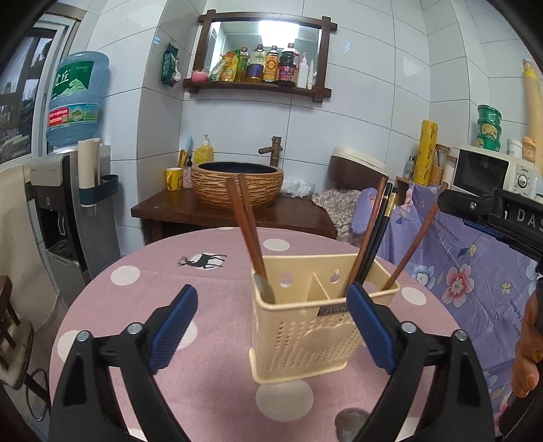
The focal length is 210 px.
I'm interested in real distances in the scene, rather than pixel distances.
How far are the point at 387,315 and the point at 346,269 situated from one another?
15.8 centimetres

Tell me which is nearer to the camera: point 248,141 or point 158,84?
point 158,84

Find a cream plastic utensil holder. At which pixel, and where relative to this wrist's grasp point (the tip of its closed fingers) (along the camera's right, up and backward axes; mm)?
[305,322], offset (28, -43, -28)

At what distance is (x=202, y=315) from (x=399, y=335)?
0.302 metres

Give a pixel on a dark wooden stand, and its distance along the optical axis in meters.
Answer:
(189, 210), 0.703 meters

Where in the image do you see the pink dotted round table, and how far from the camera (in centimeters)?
(210, 384), 19.4 centimeters

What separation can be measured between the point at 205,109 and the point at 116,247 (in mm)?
834

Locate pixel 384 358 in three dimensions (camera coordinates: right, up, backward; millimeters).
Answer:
(44, -51, -61)

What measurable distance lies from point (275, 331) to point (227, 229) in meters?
0.469

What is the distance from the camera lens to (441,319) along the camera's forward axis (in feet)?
0.994

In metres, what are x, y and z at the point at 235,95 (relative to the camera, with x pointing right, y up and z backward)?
(-0.189, 0.687, -0.913)

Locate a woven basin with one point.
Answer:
(238,183)

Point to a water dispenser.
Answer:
[68, 210]

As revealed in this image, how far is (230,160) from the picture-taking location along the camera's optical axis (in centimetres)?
105.1

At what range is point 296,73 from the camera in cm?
77.8

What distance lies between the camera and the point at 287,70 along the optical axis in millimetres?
756

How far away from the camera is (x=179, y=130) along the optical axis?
0.969 metres

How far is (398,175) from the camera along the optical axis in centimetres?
106.7

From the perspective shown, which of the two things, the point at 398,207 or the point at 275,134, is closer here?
the point at 398,207

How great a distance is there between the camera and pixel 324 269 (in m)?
0.224

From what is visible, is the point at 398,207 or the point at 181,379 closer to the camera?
the point at 181,379

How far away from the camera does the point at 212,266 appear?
0.429m
